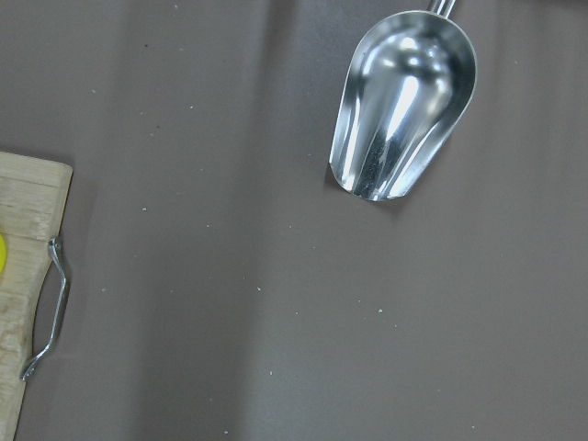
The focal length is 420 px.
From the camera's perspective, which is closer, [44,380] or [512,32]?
[44,380]

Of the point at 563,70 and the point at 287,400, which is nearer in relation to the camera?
the point at 287,400

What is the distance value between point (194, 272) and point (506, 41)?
1.082ft

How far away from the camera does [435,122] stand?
339mm

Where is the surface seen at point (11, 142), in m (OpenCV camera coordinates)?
(-0.239, -0.064, 0.357)

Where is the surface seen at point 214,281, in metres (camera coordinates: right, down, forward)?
(-0.066, 0.051, 0.348)

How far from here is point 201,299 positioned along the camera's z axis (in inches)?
13.64

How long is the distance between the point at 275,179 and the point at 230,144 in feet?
0.16

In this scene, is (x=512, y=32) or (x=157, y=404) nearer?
(x=157, y=404)

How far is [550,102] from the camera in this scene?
0.36 metres

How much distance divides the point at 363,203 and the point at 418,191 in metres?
0.05

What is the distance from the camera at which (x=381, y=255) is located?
34.9 cm

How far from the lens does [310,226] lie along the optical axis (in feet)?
1.15

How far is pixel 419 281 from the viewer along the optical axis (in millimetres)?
348

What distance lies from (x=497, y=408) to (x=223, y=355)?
224 millimetres

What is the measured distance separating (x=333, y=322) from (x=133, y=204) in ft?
0.63

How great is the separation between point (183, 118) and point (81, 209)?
113 millimetres

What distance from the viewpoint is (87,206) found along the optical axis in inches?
13.88

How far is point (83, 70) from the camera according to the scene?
36.2 centimetres

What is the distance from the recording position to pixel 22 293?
333mm

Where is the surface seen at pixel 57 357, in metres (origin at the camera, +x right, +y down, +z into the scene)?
(-0.192, 0.112, 0.342)
